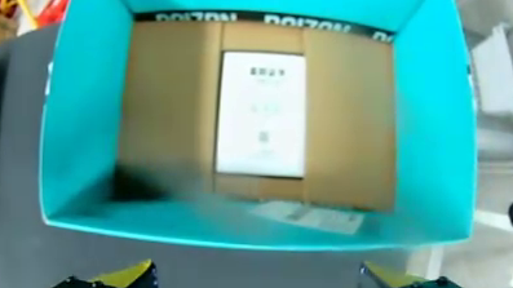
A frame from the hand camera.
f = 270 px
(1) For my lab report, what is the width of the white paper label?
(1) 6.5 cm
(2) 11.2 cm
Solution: 2
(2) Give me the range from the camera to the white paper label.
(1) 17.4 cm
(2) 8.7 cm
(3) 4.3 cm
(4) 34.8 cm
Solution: 4
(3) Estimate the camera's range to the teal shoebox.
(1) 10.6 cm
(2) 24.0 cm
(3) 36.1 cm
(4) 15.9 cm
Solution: 2
